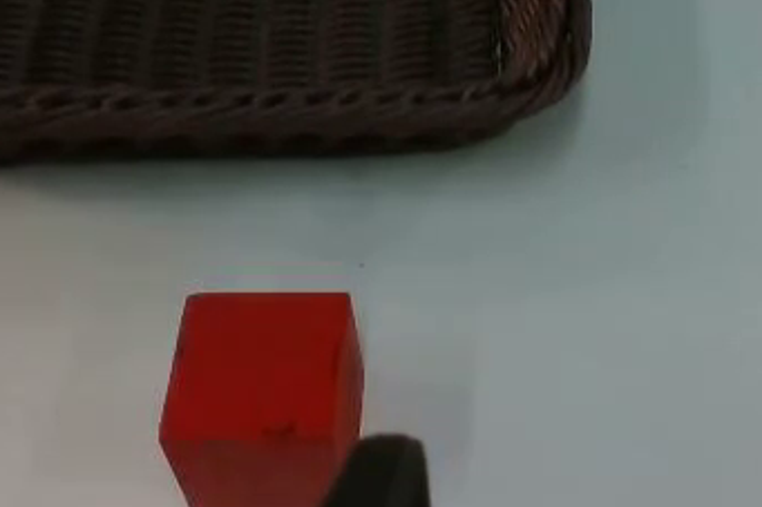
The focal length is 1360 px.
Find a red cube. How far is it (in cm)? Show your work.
Location: (264, 400)
Edge pixels: (166, 403), (360, 403)
Size in the image = 360 − 166 = 194 px
Real size ≈ 5.8 cm
Depth = focal length × real size ÷ size in the image = 1360 × 5.8 ÷ 194 = 40.7 cm
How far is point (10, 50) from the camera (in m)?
0.518
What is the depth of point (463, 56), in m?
0.508
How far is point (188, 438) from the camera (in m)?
0.378
